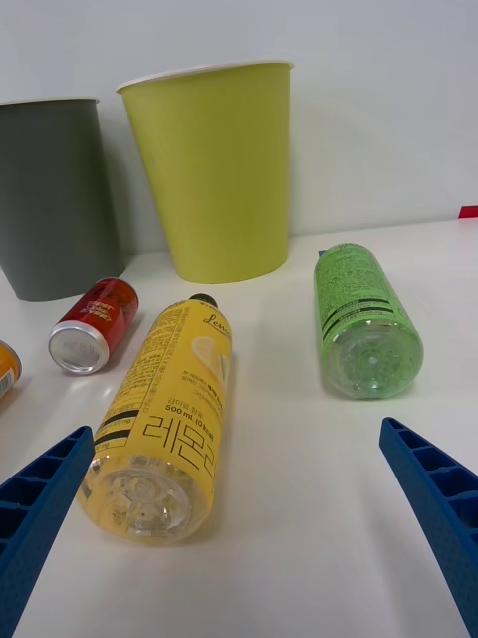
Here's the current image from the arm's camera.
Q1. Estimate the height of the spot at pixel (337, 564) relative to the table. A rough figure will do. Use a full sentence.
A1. Measured up from the table, the spot at pixel (337, 564) is at 0 in.

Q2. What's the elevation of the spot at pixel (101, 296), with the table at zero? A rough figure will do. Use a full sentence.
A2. Measured up from the table, the spot at pixel (101, 296) is at 2 in.

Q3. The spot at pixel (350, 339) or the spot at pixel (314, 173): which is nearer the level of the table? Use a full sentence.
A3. Of the spot at pixel (350, 339) and the spot at pixel (314, 173), the spot at pixel (350, 339) is lower.

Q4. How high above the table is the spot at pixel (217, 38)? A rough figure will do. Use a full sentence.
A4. Relative to the table, the height of the spot at pixel (217, 38) is 11 in.

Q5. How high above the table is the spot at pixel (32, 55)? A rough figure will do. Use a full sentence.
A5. Measured up from the table, the spot at pixel (32, 55) is at 12 in.

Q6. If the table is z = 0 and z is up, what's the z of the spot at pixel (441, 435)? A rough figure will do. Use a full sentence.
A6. The spot at pixel (441, 435) is 0 in above the table.

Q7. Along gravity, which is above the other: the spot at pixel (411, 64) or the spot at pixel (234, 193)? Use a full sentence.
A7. Of the spot at pixel (411, 64) and the spot at pixel (234, 193), the spot at pixel (411, 64) is higher.

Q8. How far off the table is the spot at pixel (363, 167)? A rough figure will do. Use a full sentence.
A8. Relative to the table, the height of the spot at pixel (363, 167) is 4 in.

